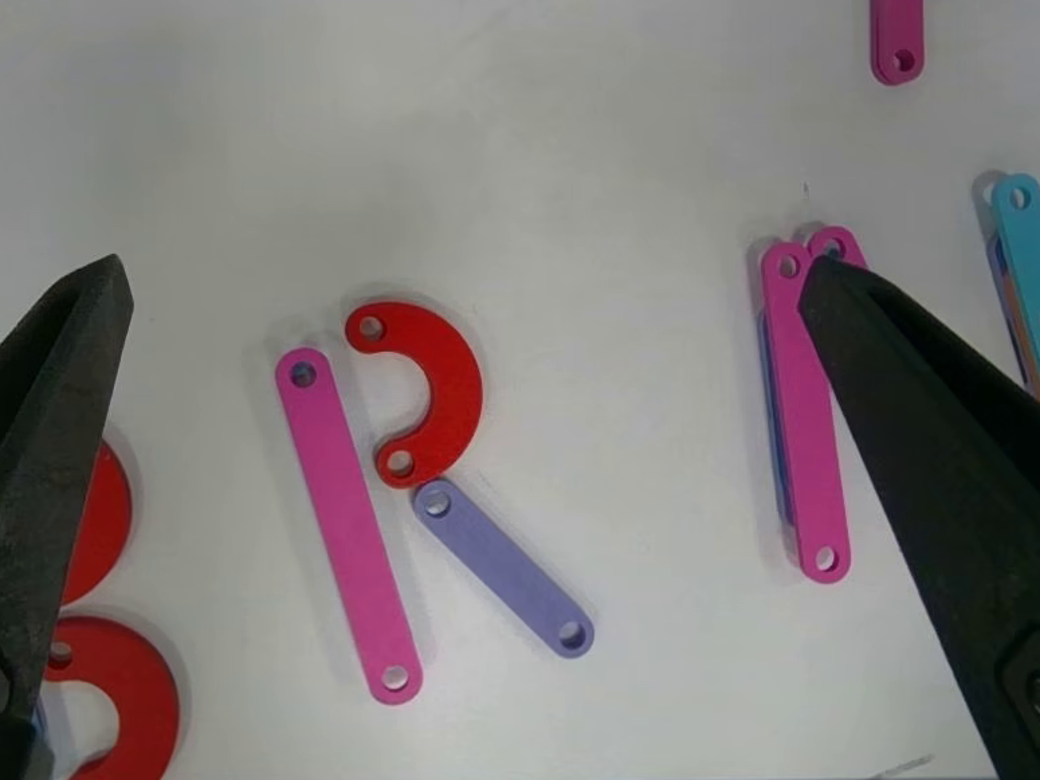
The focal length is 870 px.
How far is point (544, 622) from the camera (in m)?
0.322
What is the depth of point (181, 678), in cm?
31.2
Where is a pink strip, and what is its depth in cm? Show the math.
Position in the image: (314, 414)
Opposite edges: (295, 349), (402, 703)
Span in pixels = sqrt((402 - 295)^2 + (703 - 349)^2) = 370 px
True span: about 13.2 cm
Depth = focal length * true span / span in pixels = 870 * 13.2 / 370 = 31.0 cm
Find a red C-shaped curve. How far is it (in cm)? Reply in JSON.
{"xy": [392, 326], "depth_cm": 32.1}
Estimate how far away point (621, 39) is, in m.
0.338
